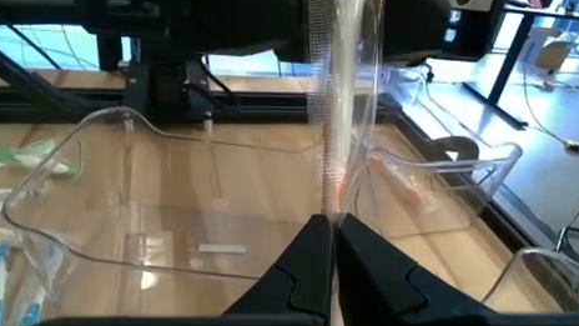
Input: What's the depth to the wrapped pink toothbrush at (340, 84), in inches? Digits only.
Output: 4.1
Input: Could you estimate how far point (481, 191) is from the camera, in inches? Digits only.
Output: 19.1
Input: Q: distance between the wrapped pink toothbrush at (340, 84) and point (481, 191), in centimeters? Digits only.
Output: 44.4
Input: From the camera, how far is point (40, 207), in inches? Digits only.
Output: 15.8
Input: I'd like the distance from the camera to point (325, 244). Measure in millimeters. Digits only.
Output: 83
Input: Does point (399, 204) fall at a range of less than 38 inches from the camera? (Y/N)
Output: Y
